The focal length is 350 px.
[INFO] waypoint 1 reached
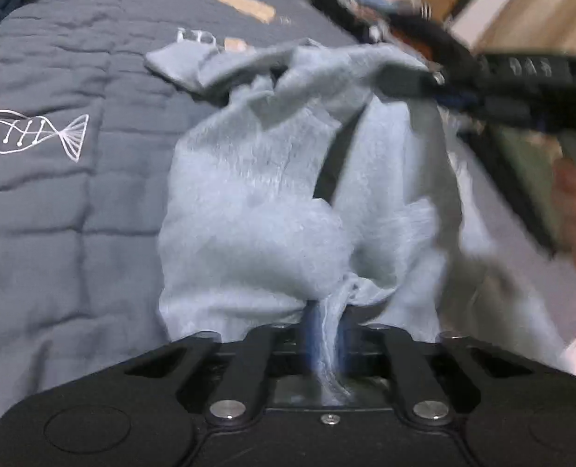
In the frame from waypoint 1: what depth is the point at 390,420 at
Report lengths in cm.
5.6
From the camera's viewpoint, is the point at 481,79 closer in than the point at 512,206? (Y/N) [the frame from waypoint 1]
Y
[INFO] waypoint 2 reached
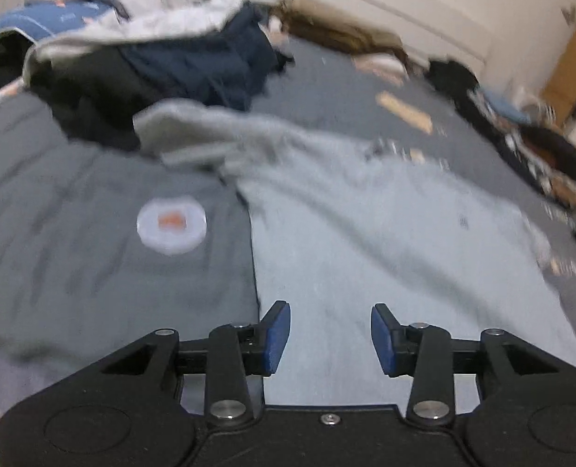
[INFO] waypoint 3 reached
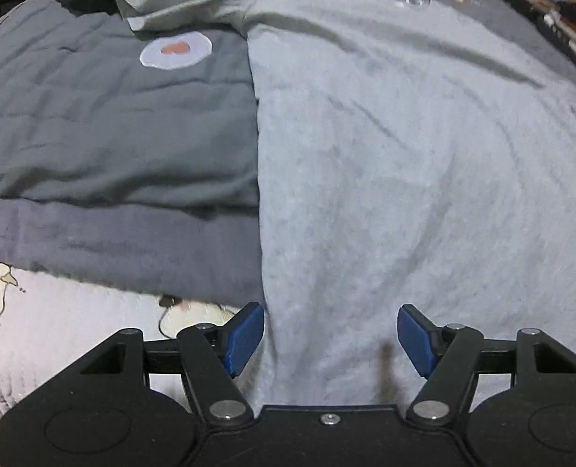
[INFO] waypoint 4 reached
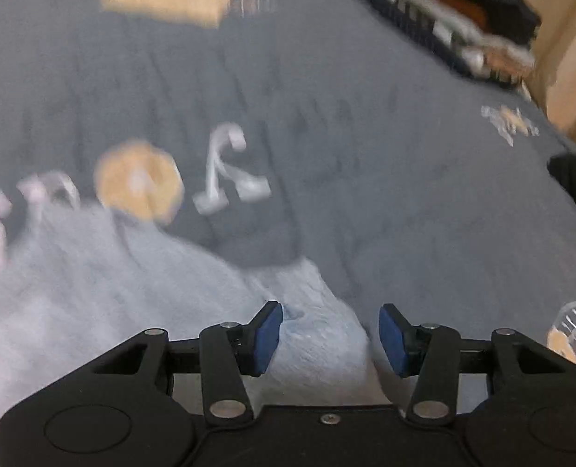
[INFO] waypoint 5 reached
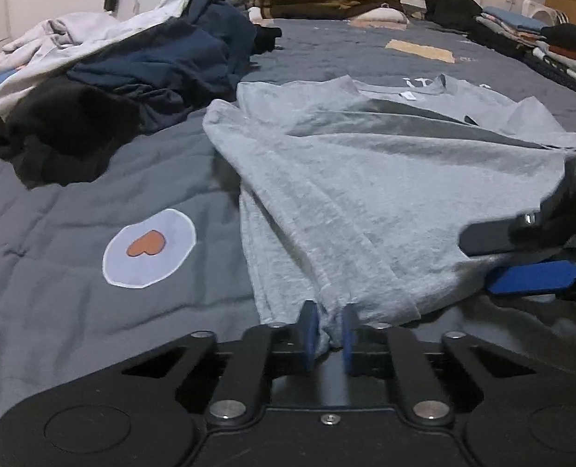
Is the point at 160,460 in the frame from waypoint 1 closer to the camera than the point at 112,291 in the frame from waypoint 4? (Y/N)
Y
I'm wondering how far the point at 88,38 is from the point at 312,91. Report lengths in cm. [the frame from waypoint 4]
26.1
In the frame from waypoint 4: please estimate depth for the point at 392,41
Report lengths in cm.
49.1
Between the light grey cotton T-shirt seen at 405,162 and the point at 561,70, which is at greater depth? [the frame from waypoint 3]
point at 561,70
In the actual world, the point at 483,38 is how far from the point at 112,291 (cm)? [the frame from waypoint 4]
62.8
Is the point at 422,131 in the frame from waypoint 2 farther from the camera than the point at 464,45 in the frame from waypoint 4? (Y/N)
Y
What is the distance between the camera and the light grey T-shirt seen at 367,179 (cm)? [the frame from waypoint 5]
23.3
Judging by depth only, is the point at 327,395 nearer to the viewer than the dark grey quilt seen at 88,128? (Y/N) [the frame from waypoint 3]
Y
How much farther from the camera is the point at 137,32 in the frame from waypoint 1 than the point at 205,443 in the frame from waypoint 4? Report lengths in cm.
32.0
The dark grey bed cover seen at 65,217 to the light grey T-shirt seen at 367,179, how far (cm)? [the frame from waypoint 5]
23.8
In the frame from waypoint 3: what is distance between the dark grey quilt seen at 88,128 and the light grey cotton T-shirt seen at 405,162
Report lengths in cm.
22.7
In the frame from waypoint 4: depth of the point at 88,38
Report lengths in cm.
29.0
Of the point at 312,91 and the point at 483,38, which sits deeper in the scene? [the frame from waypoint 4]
point at 483,38
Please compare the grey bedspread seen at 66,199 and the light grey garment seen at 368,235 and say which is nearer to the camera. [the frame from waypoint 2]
grey bedspread
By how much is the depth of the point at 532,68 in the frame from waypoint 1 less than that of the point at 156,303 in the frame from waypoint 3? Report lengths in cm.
6.8
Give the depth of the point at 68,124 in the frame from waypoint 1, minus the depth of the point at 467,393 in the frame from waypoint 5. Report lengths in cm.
15.8
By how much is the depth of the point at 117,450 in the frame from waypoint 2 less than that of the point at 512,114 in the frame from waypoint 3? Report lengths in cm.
26.6
